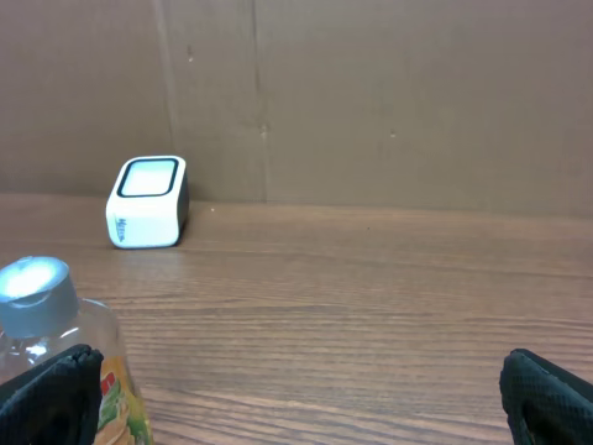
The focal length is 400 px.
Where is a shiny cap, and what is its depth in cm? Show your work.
Pixel: (32, 296)
Endpoints: (21, 258), (43, 336)
Apparent size = √((43 − 21)² + (336 − 258)²) = 81 px
Physical size ≈ 3.7 cm
Distance from the camera = focal length × physical size ÷ apparent size = 400 × 3.7 ÷ 81 = 18.3 cm
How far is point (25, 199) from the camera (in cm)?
68.5
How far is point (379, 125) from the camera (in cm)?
58.0
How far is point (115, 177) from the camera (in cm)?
68.3
